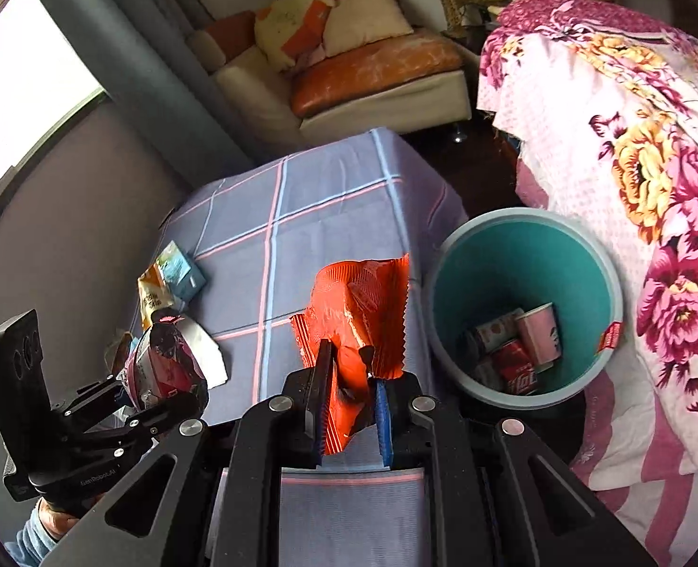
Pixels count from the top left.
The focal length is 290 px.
What's the distance to pixel <560, 333> from the camera position?
37.5 cm.

Of pixel <573, 277> and pixel <170, 373>, which lies nearer to the camera?
Pixel <170, 373>.

Of the two, pixel <590, 215> and pixel <284, 401>, which one is farther back?
Pixel <590, 215>.

